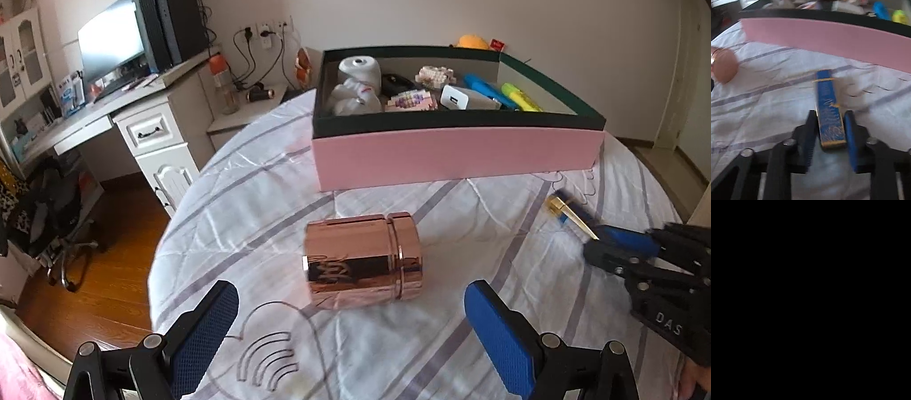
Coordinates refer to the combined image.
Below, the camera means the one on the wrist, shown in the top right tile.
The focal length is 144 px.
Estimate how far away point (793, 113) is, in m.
0.12
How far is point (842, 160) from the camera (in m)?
0.09
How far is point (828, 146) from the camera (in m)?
0.09
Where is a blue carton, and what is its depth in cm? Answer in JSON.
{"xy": [829, 112], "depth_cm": 11.0}
